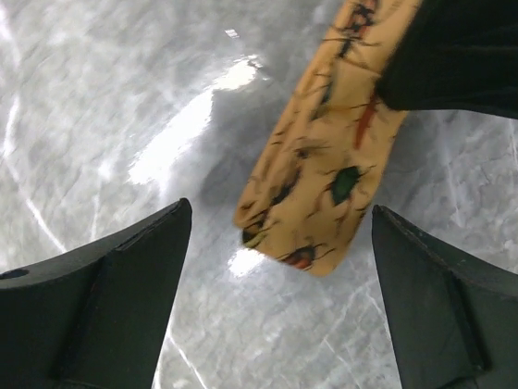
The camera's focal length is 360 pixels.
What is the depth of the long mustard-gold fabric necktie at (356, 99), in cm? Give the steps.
Actual size ≈ 4.2 cm
Opposite edges: (303, 74), (401, 121)
Size in pixels = √((401 − 303)² + (121 − 74)²) = 109 px
Distance = focal length × actual size ÷ size in pixels = 360 × 4.2 ÷ 109 = 13.9 cm
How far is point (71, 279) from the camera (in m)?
0.07
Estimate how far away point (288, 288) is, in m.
0.17
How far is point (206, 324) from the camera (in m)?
0.18
